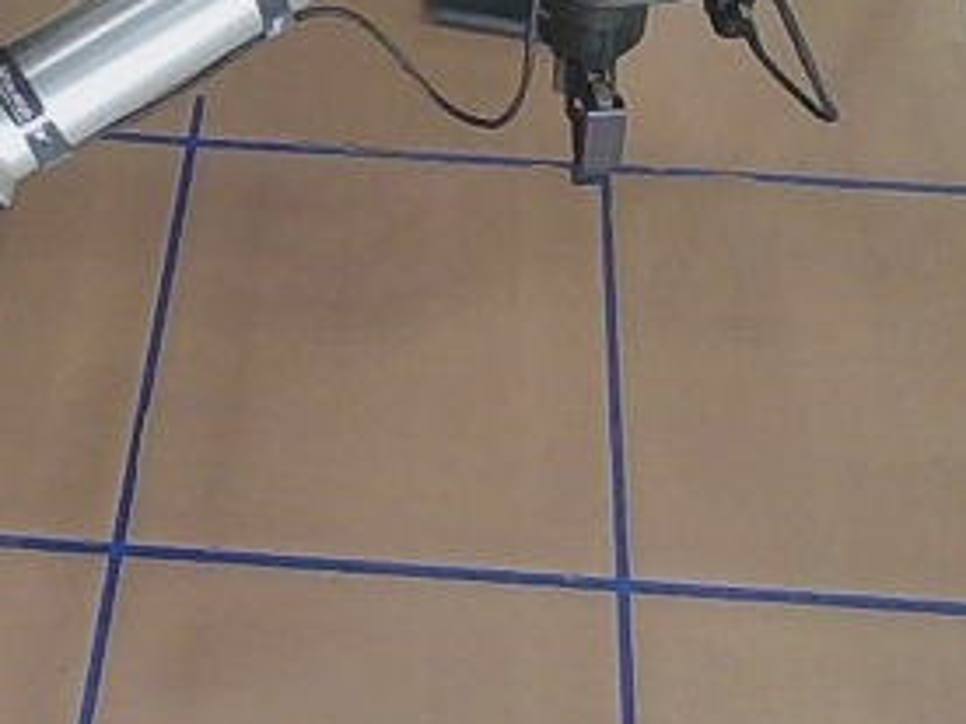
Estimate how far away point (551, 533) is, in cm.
103.3
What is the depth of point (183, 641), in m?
0.981
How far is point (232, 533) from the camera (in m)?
1.029
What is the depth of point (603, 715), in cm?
95.3
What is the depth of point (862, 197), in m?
1.221
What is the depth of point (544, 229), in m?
1.197
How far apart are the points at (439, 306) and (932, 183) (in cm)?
49.0
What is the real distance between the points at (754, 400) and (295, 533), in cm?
40.3
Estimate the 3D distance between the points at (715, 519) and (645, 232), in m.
0.276
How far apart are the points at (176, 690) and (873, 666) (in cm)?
52.3
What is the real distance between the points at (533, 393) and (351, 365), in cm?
15.7
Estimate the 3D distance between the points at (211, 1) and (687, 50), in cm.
68.0
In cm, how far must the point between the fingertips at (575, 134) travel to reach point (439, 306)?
25.3
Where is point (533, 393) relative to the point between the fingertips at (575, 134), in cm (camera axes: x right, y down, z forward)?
-1.3, 21.5, 13.6
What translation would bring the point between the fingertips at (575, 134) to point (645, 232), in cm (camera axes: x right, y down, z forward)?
10.3, 8.1, 23.1
